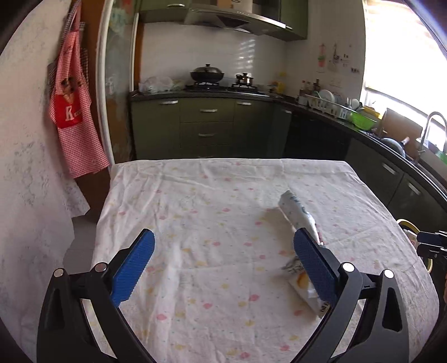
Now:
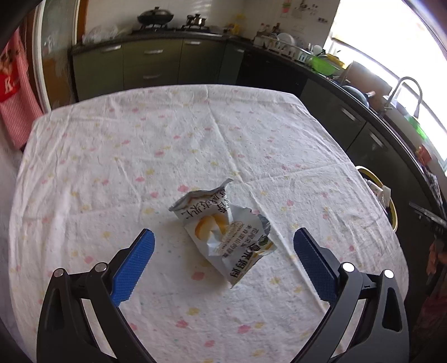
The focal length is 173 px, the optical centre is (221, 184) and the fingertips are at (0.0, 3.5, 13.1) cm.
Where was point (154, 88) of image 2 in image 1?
[240, 160]
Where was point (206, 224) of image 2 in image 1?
[305, 277]
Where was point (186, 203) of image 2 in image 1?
[292, 263]
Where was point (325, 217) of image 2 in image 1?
[375, 267]
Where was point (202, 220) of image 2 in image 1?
[301, 275]
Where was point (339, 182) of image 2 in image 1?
[385, 238]
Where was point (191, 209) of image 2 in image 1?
[296, 268]
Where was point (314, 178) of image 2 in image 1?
[367, 238]
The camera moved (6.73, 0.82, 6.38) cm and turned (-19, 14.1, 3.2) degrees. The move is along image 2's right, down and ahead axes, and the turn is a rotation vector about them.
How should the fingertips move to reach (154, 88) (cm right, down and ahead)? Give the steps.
Same point in image 1: (240, 160)
Lens distortion: too large to triangulate
Estimated depth: about 25.4 cm
Right of the camera: about -11.8 cm
Down from the camera: about -16.9 cm
From the fingertips = (right, down, depth) - fingertips = (-11.8, -16.9, 25.4) - (0.0, 3.5, 13.1) = (-11.8, -20.4, 12.3) cm
Between the fingers? no
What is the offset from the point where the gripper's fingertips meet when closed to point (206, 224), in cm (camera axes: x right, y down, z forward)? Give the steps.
Same point in image 1: (305, 277)
Lens distortion: too large to triangulate
Estimated depth: about 13.7 cm
Right of the camera = (x - centre x) * depth / focal length = (206 - 221) * 13.7 / 173 = -1.2 cm
Down from the camera = (y - centre y) * depth / focal length = (224 - 184) * 13.7 / 173 = 3.2 cm
From the fingertips = (right, down, depth) - fingertips = (-1.2, 3.2, 13.7) - (0.0, 3.5, 13.1) = (-1.2, -0.3, 0.6) cm
Between the fingers? maybe
